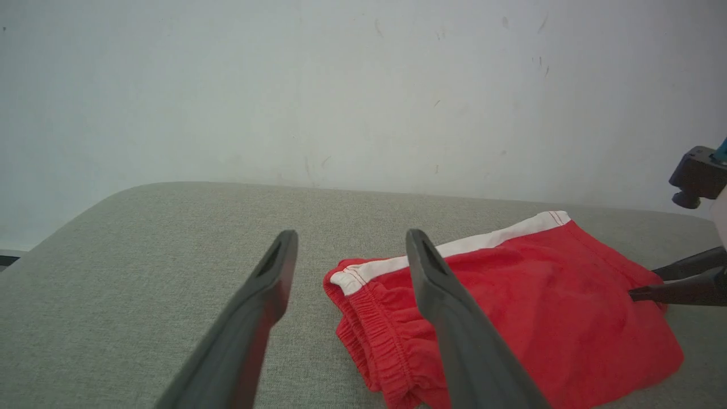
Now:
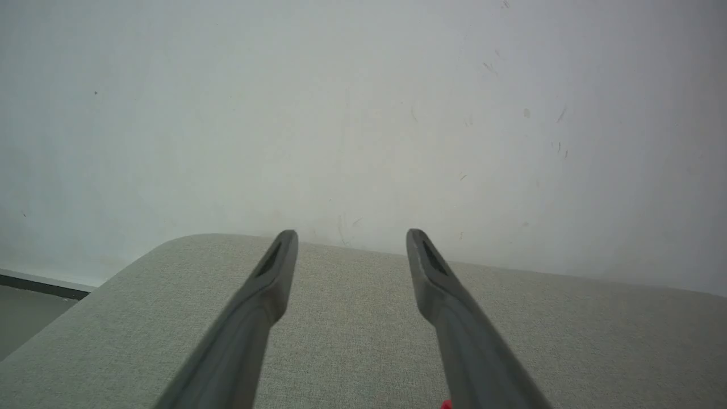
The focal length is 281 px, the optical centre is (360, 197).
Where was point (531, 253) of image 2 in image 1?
[507, 182]
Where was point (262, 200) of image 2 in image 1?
[218, 144]
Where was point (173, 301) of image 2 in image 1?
[111, 252]
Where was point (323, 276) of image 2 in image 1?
[283, 215]
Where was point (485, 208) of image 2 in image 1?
[461, 137]
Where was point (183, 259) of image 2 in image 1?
[127, 209]
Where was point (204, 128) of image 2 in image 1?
[137, 62]
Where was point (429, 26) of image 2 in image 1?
out of view
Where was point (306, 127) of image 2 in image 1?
[255, 53]
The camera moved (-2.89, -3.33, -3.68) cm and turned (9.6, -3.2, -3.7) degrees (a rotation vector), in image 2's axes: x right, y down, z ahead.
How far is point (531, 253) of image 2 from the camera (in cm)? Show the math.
In image 1: (507, 182)
Lens distortion: small
Corrected for the turn = (507, 182) rotated by (-9.6, 3.2, 3.7) degrees = (528, 240)
Shift in y = 240 - 253 = -13 px
Pixels from centre = 240 - 197 = 43 px
Depth = (focal length * move down - pixels from centre * move ahead) / shift = (281 * (-3.33) - 43 * (-3.68)) / (-13) = (-935.73 - (-158.24)) / (-13) = -777.49 / (-13) = 59.8 cm
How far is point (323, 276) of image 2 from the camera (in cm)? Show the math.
In image 1: (283, 215)
Lens distortion: small
Corrected for the turn = (283, 215) rotated by (-9.6, 3.2, 3.7) degrees = (296, 258)
Shift in x = 296 - 323 = -27 px
Pixels from centre = 296 - 360 = -64 px
Depth = (focal length * move right - pixels from centre * move ahead) / shift = (281 * (-2.89) - (-64) * (-3.68)) / (-27) = (-812.09 - 235.52) / (-27) = -1047.61 / (-27) = 38.8 cm
